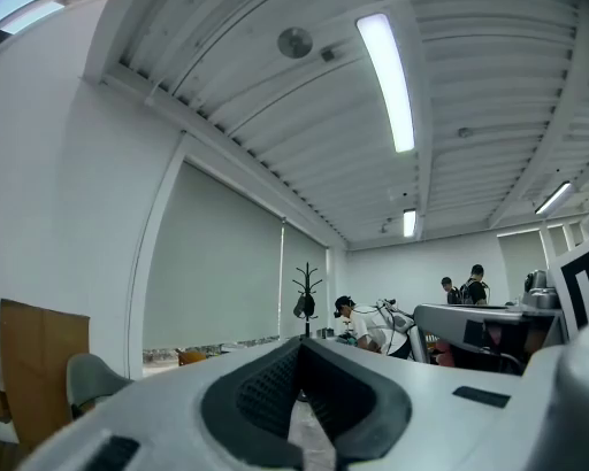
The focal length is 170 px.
Input: The point at (345, 207) vs the point at (306, 319): how much deeper into the scene is the first? I need it in meters.
Output: 1.18
Input: Checking: how far is the point at (251, 309) from my camera right now? I need it in meters.
Output: 1.95
Input: For the log: distance between the point at (312, 94) and the point at (306, 319)? I need it in meters.
Output: 2.41
Input: How much further from the camera does the point at (367, 208) appear to be than the point at (312, 94)? I need it in meters.
Output: 1.78
Input: Estimate the camera's range to the point at (316, 95). I need it in meters.
Output: 1.38
Input: In this picture, how far from the camera is the point at (304, 269)? I need it in meters.
Output: 3.17
Input: How much is the distance from the point at (251, 309) to the point at (345, 207)? I need it in meters.
Output: 2.39
